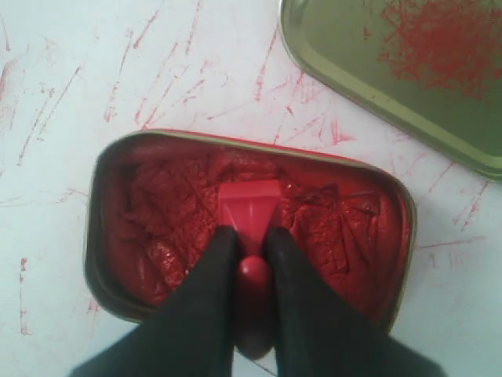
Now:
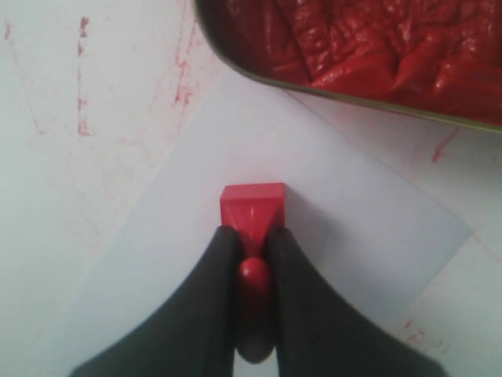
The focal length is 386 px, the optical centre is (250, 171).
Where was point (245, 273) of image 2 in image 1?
moved
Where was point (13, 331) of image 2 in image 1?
out of view
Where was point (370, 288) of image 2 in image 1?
out of view
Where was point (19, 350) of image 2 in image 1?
out of view
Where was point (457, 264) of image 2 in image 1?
out of view
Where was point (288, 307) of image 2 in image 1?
on the gripper
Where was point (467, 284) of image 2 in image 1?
out of view
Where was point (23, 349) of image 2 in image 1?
out of view
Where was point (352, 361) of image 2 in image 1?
on the gripper
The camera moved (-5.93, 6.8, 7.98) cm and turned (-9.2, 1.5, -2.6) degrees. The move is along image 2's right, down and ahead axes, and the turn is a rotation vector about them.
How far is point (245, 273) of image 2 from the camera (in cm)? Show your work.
Match in image 1: it moved, so can't triangulate
Depth by eye: about 10.4 cm
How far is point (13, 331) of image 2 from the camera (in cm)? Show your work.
Match in image 1: out of view, so can't triangulate
Depth by eye: about 14.3 cm
